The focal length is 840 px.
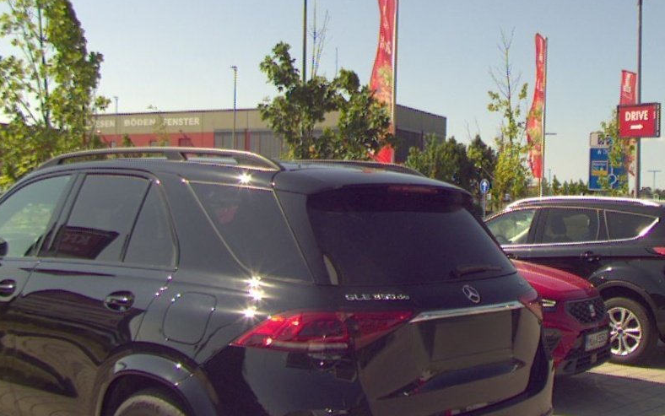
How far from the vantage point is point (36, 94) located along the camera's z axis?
1161cm

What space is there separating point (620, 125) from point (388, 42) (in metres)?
5.30

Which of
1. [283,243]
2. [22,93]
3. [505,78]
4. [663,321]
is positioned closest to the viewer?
[283,243]

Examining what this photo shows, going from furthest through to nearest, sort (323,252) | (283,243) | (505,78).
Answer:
(505,78) → (283,243) → (323,252)

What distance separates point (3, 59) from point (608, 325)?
29.8ft

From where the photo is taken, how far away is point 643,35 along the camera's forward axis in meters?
16.6

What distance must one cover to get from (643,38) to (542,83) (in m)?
7.56

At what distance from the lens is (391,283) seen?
11.1 feet

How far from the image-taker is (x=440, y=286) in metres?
3.20

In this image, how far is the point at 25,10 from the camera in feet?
41.0

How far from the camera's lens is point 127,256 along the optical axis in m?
3.95

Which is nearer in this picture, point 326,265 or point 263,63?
point 326,265

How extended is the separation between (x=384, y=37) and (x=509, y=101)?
4.66 m

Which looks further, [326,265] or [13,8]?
[13,8]

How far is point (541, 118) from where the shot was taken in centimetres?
2439

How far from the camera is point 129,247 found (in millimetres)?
3990

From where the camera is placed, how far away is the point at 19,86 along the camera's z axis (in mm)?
12364

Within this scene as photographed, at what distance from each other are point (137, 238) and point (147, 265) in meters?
0.15

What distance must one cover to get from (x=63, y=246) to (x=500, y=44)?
1819cm

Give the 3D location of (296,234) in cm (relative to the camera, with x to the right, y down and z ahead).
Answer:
(-14, 10, 340)

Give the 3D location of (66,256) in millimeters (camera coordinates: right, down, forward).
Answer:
(-1366, 240, 4379)

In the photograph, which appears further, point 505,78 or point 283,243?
point 505,78

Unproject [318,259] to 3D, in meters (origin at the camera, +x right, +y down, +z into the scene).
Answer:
(-0.05, 0.19, 3.18)
